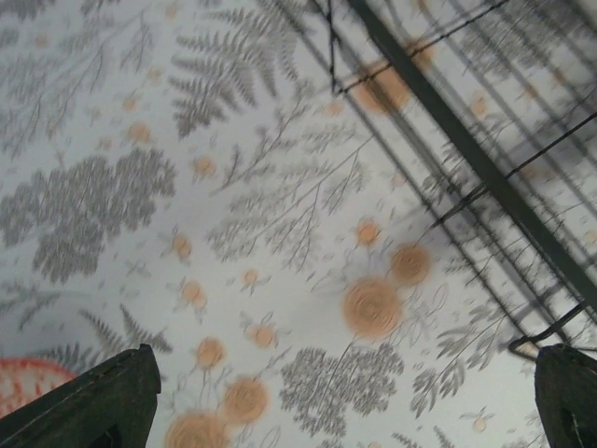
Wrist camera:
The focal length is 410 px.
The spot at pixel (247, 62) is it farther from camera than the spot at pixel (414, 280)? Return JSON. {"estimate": true}
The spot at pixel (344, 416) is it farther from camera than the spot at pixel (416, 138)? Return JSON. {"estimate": false}
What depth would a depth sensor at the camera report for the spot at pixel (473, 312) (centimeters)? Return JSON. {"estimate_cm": 27.5}
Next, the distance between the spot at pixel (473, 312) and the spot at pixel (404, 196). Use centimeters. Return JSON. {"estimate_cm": 9.7}
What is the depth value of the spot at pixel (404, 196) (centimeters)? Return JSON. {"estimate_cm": 29.7}
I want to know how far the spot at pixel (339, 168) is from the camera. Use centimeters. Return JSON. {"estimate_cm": 30.5}
